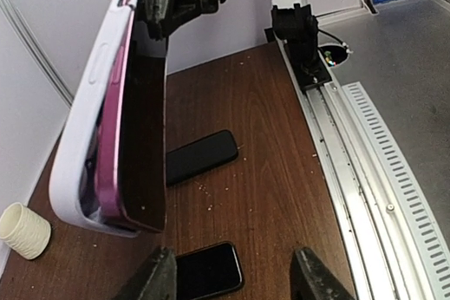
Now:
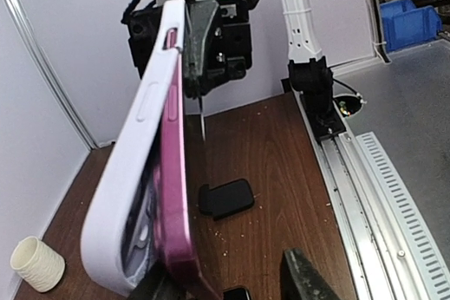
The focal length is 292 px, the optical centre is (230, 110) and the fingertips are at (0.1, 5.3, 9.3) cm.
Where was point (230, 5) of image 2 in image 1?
out of view
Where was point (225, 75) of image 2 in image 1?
[195, 10]
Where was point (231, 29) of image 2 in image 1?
out of view
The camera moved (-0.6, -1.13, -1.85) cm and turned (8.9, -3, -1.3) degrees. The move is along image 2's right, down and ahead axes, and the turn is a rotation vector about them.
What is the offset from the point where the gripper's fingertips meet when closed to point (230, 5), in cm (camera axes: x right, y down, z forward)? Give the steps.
Same point in image 1: out of view, so can't triangulate
Depth by eye ≈ 23.0 cm
Right of the camera ≈ -0.1 cm
Down from the camera ≈ -8.6 cm
Offset = (right, down, depth) − fingertips = (-0.1, -8.6, 23.0) − (0.1, 5.3, 9.3) = (-0.2, -13.9, 13.7) cm
Would the fingertips close on that exact spot? no
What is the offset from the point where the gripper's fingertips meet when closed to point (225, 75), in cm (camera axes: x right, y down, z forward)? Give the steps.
Same point in image 1: (195, 10)
Lens distortion: too large to triangulate
Depth by eye ≈ 22.8 cm
Right of the camera = (x − centre x) × depth ÷ focal length = (225 − 230) × 22.8 ÷ 292 = -0.4 cm
Down from the camera = (y − centre y) × depth ÷ focal length = (75 − 110) × 22.8 ÷ 292 = -2.7 cm
Offset = (right, down, depth) − fingertips = (-0.4, -2.7, 22.8) − (0.1, 5.3, 9.3) = (-0.5, -8.0, 13.5) cm
Would the fingertips close on that exact spot? no
